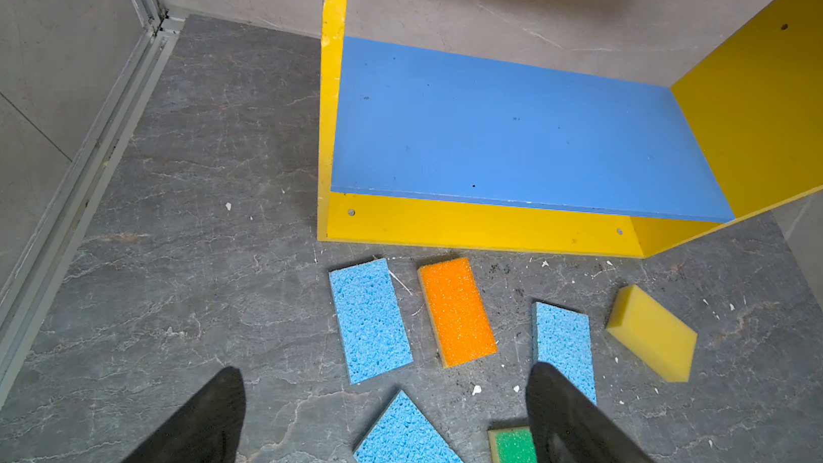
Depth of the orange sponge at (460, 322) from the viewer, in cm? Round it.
42cm.
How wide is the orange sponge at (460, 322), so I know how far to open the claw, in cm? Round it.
7cm.
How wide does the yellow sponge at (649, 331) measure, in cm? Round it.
7cm.
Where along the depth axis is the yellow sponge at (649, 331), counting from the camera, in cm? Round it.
45cm.
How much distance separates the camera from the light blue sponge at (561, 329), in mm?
445mm.
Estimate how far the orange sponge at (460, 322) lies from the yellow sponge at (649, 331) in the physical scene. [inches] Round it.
10in.
